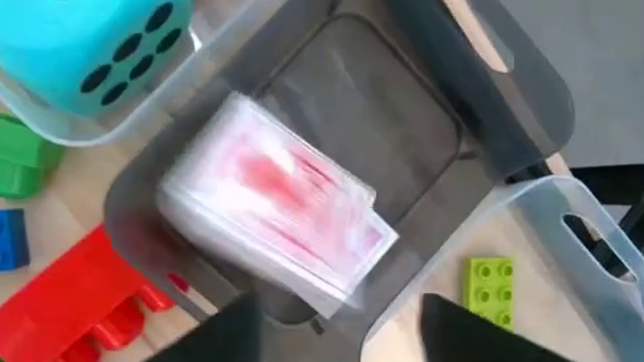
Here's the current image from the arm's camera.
<question>Suppose I flip the picture like a mirror. Where does the green brick located at (489, 285) land relative to the teal die located at (82, 47): right or left?
A: right
B: left</question>
<answer>B</answer>
<question>After turning the printed photo 180 degrees, which side of the green brick located at (489, 285) is the teal die located at (82, 47) on, right or left?
A: left
B: right</question>
<answer>B</answer>
<question>Would the lens need a longer focus distance for the teal die located at (82, 47) than for the green brick located at (489, 285)?
A: no
B: yes</question>
<answer>A</answer>
<question>Assuming the green brick located at (489, 285) and the teal die located at (82, 47) were identical in real size, which would cover fewer pixels, the green brick located at (489, 285) or the teal die located at (82, 47)?
A: the green brick
B: the teal die</question>
<answer>A</answer>
